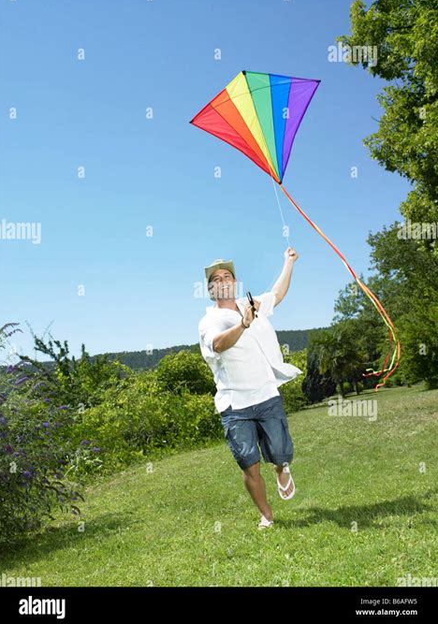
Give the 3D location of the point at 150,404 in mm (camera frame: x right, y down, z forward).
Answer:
(-1849, 2491, 16966)

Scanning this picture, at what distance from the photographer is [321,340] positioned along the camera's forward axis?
2341 inches

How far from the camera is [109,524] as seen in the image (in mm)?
8256

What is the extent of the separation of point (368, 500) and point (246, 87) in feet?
15.6

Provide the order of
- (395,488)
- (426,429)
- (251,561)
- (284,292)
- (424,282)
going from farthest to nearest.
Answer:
(424,282) > (426,429) > (395,488) > (284,292) > (251,561)

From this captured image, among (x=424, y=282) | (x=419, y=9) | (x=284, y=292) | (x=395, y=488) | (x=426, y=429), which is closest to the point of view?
(x=284, y=292)

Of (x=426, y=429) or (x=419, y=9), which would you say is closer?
(x=426, y=429)

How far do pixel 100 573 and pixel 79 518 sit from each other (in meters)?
3.84

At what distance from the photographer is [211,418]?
59.0 ft

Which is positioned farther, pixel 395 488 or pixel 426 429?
pixel 426 429

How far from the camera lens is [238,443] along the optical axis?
583 centimetres

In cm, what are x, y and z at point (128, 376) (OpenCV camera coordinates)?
(-293, 210, 2048)

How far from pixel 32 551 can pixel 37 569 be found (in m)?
1.06

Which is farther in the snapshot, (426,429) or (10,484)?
(426,429)

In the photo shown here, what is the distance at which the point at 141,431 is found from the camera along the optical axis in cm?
1664

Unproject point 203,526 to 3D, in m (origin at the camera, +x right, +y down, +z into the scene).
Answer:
(-0.17, 2.35, 6.91)

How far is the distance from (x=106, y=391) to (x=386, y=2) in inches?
542

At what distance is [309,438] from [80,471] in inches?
205

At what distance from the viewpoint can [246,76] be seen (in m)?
6.61

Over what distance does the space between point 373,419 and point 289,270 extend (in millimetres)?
11153

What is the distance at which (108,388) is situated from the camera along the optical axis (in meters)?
20.5

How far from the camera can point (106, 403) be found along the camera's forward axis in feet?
58.7

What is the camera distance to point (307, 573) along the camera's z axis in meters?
4.65
